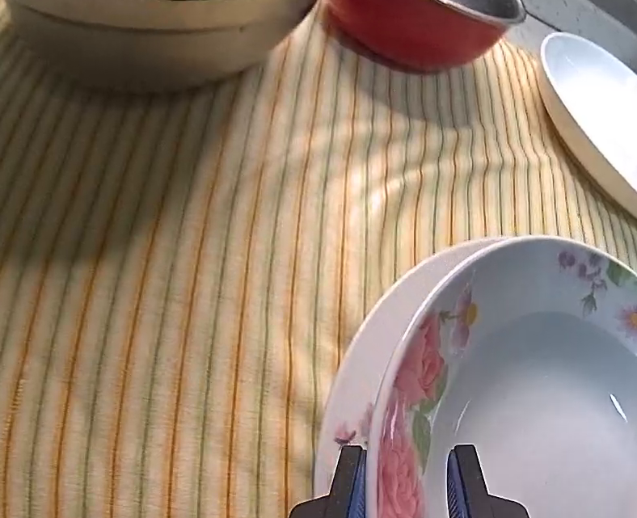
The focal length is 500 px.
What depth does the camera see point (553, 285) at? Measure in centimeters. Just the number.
16.4
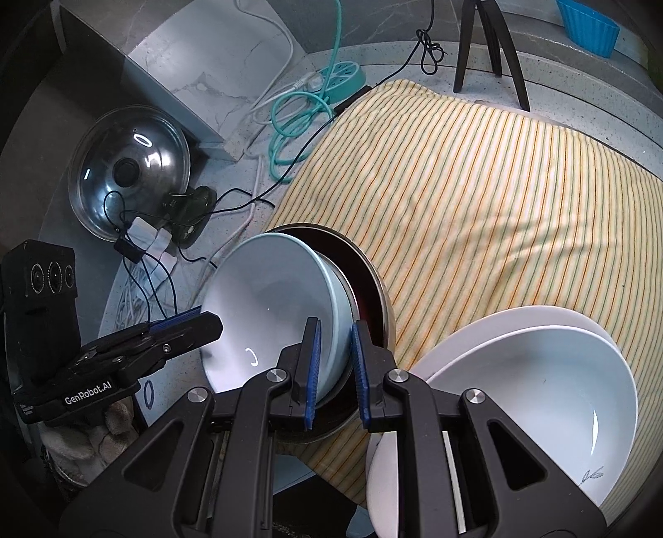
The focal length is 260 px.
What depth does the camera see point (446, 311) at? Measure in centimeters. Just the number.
17.5
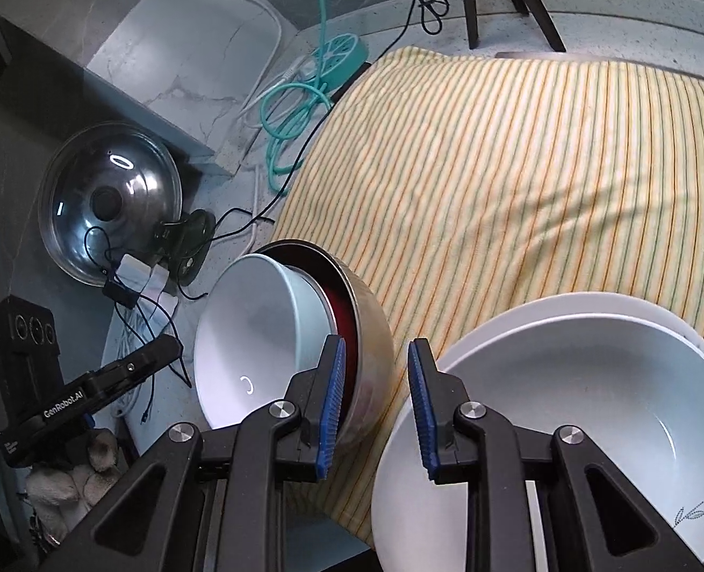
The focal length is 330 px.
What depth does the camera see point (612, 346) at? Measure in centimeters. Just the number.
10.8
